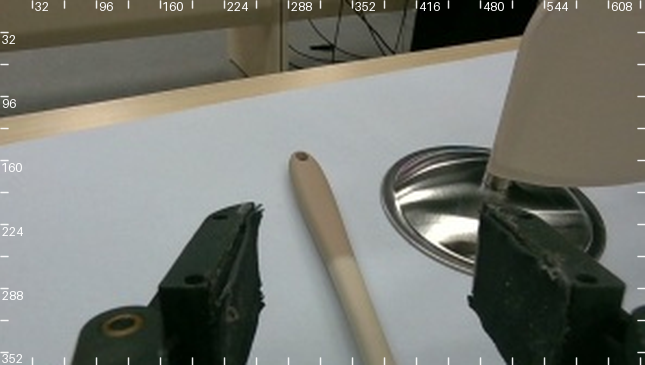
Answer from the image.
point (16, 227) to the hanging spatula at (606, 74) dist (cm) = 31.9
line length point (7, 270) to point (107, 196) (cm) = 7.5
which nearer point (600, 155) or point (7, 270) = point (600, 155)
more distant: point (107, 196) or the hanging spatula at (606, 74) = point (107, 196)
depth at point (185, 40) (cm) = 231.0
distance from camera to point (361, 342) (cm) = 21.3
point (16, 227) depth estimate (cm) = 27.8
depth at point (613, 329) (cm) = 7.0
